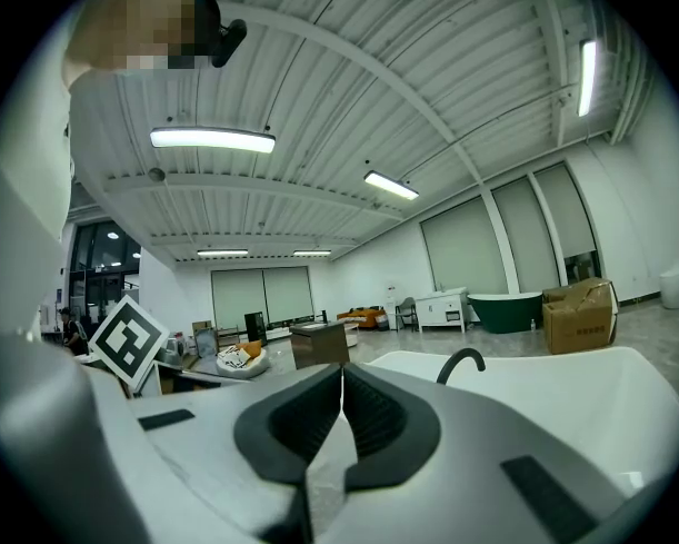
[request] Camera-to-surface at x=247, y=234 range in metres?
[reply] 3.72 metres
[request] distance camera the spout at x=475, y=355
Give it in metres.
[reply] 0.35 metres
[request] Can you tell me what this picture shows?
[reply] A fisheye view past a gripper's dark jaws shows a large white room with a ribbed ceiling, strip lights, a white tub with a dark spout, and assorted furniture and boxes.
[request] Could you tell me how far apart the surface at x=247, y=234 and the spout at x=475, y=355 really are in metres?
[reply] 4.41 metres
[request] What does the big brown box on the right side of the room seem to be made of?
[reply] Cardboard
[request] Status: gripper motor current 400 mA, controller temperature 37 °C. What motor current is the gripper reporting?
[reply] The gripper reports a motor current of 400 mA.
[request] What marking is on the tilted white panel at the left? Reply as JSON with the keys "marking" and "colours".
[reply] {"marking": "square fiducial-style code", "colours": ["black", "white"]}
